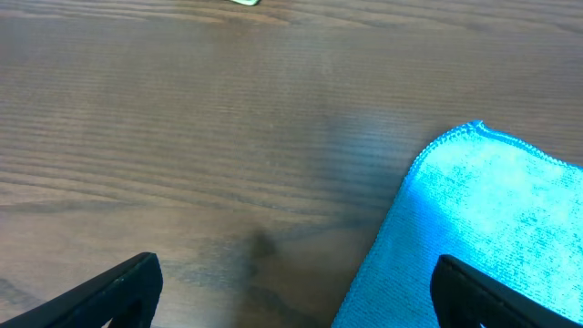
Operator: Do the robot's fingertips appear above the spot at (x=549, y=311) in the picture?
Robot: yes
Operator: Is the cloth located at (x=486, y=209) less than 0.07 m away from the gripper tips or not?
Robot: no
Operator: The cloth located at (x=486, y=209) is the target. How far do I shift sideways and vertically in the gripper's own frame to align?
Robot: 0.119 m to the right / 0.032 m down
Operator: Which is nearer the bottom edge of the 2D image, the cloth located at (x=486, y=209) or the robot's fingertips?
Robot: the robot's fingertips
